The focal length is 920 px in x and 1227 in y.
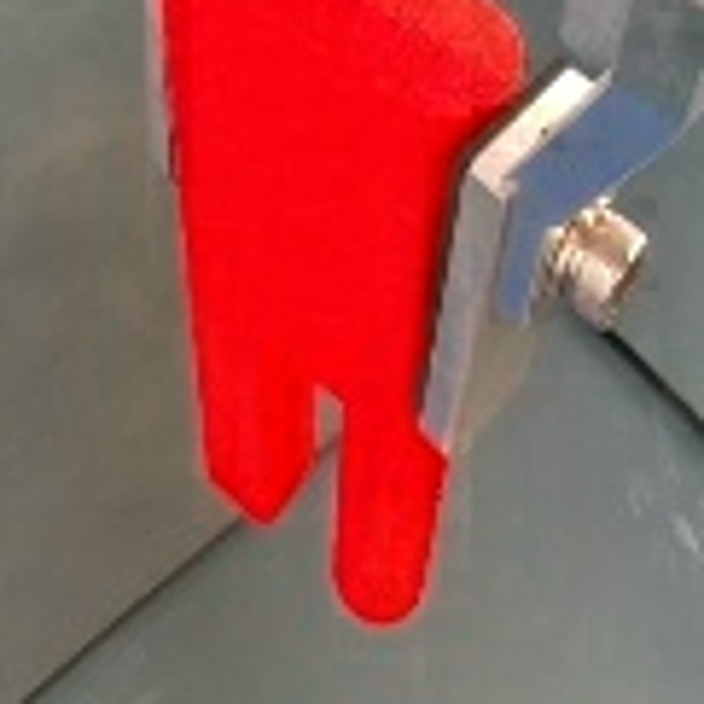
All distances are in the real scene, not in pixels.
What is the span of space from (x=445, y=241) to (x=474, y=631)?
0.298 m

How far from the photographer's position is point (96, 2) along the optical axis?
0.372 meters

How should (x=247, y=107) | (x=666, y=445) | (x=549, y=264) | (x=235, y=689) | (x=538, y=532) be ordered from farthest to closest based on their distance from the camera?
1. (x=666, y=445)
2. (x=538, y=532)
3. (x=235, y=689)
4. (x=247, y=107)
5. (x=549, y=264)

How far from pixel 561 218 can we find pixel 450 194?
0.017 m

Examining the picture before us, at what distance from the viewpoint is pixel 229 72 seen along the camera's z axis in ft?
0.435

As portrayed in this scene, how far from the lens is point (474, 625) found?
0.402 metres

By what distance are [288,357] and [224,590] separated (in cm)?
25.7

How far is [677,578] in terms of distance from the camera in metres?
0.422

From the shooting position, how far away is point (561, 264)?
11.1cm

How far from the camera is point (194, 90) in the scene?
0.454 ft

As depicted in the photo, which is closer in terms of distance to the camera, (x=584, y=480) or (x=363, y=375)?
(x=363, y=375)

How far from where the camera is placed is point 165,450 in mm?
390

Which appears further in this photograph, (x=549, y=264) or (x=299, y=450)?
(x=299, y=450)

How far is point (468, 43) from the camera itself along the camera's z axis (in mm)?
118

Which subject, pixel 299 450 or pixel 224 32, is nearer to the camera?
pixel 224 32

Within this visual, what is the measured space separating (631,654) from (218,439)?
0.276 m

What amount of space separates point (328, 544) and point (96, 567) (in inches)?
4.16

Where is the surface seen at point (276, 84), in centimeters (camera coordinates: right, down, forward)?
(-1.1, -2.8, 12.8)

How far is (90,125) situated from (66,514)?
12.1 centimetres

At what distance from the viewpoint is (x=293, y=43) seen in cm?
12.3

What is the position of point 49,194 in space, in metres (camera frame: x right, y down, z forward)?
(-0.122, -0.047, 0.361)

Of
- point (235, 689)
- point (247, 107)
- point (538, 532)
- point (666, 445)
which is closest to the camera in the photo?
point (247, 107)

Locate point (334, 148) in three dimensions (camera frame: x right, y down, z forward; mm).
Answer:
(-3, -21, 126)
